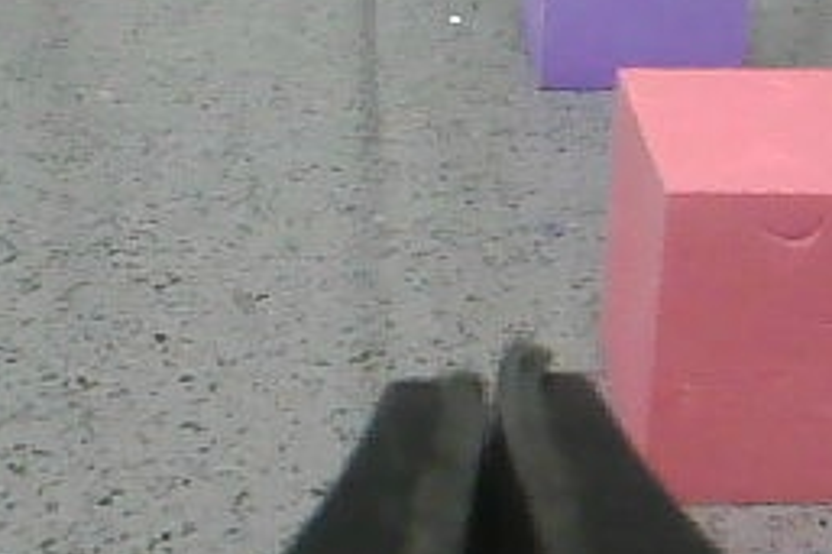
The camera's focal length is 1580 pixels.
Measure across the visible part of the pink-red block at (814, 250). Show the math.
True span ≈ 8.0 cm
Edges: (814, 72), (814, 500)
Span in pixels = 500 - 72 = 428 px
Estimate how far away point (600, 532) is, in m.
0.093
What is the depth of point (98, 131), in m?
0.433
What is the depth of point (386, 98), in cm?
46.0
